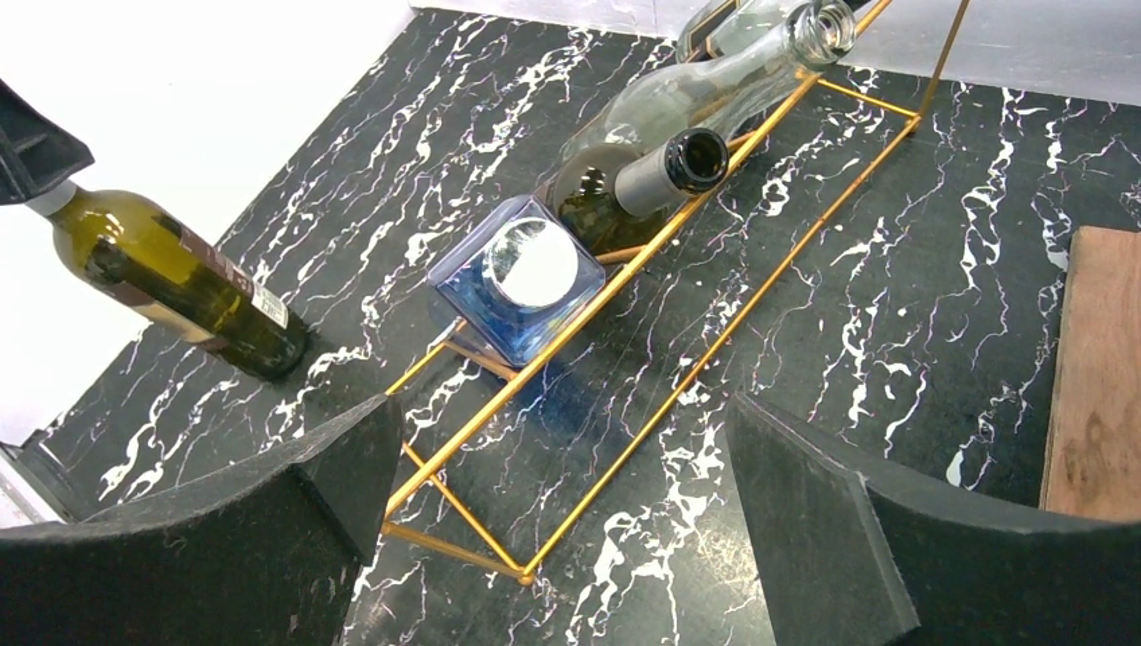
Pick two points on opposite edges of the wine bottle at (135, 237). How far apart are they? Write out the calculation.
True size ≈ 7.2 cm
Endpoints: (96, 288), (160, 207)
Apparent size = sqrt((160 - 96)^2 + (288 - 207)^2) = 103 px
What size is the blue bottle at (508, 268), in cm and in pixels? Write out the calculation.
True size ≈ 5.8 cm
Endpoints: (472, 230), (563, 326)
Apparent size = sqrt((563 - 472)^2 + (326 - 230)^2) = 132 px
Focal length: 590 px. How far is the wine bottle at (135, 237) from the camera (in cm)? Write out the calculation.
Depth = focal length * true size / apparent size = 590 * 7.2 / 103 = 41.2 cm
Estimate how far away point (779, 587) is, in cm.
11.3
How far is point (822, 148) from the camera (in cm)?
53.3
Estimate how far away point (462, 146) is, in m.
0.65
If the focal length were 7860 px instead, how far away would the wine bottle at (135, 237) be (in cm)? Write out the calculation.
Depth = focal length * true size / apparent size = 7860 * 7.2 / 103 = 549.4 cm
